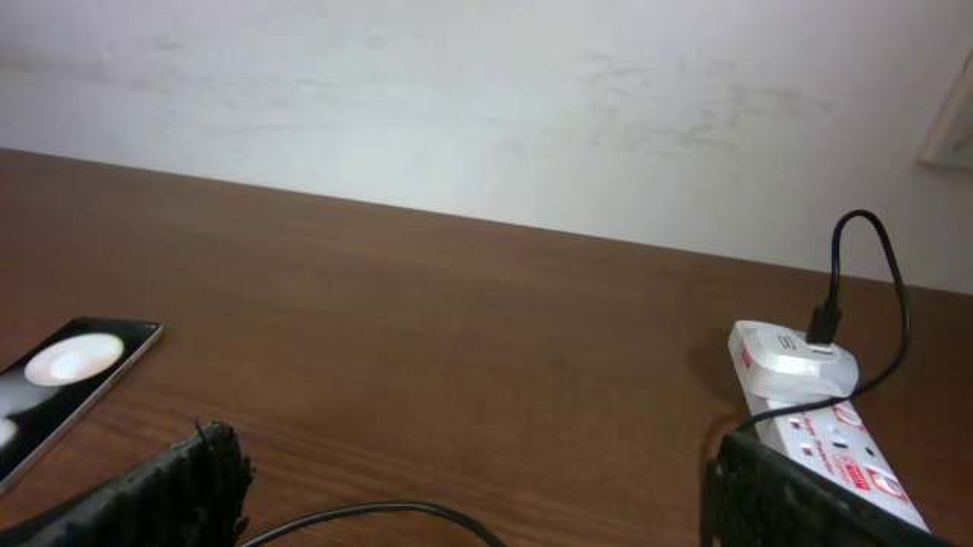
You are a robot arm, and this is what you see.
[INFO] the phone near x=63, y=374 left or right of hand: left
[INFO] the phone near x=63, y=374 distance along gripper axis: 7.9 in
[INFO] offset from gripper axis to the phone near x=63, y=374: 11.3 in to the left, 5.1 in down
